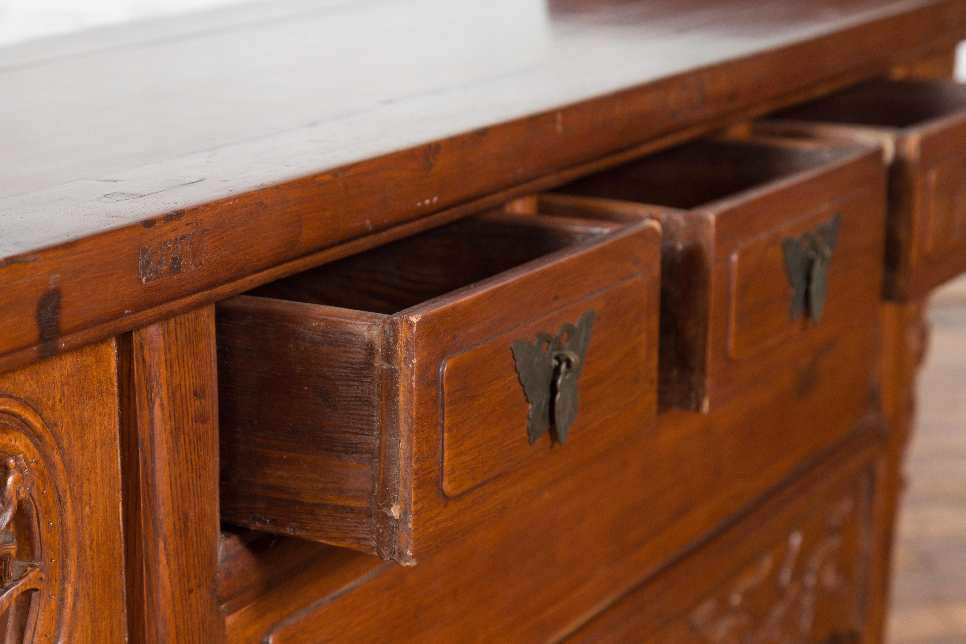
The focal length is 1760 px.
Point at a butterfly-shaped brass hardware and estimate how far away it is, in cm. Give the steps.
Location: (554, 376)
Opposite edges: (531, 444), (566, 322)
Apparent size = √((566 - 531)² + (444 - 322)²) = 127 px
Physical size ≈ 8.3 cm
Depth = focal length × physical size / apparent size = 1760 × 8.3 / 127 = 115.0 cm
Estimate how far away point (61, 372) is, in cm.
98.3
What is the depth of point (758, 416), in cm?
167.5
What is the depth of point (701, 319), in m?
1.321
